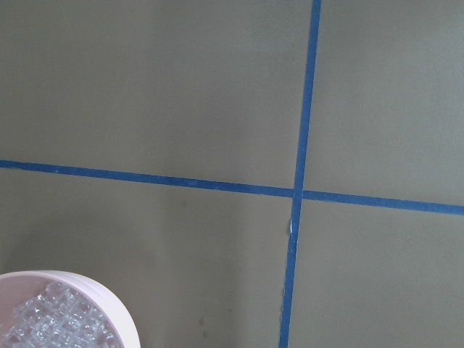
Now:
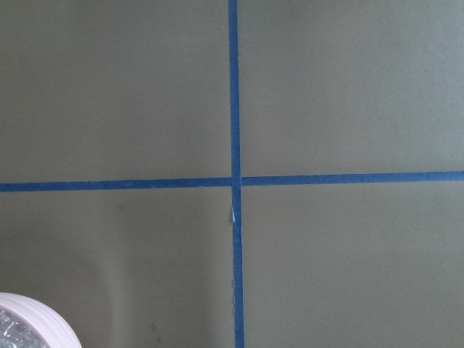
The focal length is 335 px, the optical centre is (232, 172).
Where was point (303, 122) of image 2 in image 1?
[372, 143]
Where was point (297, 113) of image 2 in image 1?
[368, 133]
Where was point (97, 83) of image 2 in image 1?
[173, 81]
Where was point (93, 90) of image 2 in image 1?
[169, 87]
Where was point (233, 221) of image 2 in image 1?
[290, 232]
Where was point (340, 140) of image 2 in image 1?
[408, 166]
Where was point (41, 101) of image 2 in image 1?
[118, 93]
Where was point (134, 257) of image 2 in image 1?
[191, 253]
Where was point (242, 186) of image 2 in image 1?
[303, 199]
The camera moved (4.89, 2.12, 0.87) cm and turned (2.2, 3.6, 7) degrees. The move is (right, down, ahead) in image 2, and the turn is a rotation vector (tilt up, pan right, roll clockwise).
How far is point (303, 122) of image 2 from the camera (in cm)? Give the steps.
Match in image 1: (372, 143)
Lens distortion: small
Corrected for the turn = (372, 143) rotated by (-2.2, -3.6, -7) degrees = (344, 141)
Shift in x = 344 − 303 = 41 px
Pixels from centre = 344 − 232 = 112 px
Depth = (focal length × move right − pixels from centre × move ahead) ÷ shift = (335 × 4.89 − 112 × 0.87) ÷ 41 = (1638.15 − 97.44) ÷ 41 = 1540.71 ÷ 41 = 37.6 cm
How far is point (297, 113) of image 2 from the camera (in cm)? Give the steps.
Match in image 1: (368, 133)
Lens distortion: small
Corrected for the turn = (368, 133) rotated by (-2.2, -3.6, -7) degrees = (339, 132)
Shift in x = 339 − 297 = 42 px
Pixels from centre = 339 − 232 = 107 px
Depth = (focal length × move right − pixels from centre × move ahead) ÷ shift = (335 × 4.89 − 107 × 0.87) ÷ 42 = (1638.15 − 93.09) ÷ 42 = 1545.06 ÷ 42 = 36.8 cm
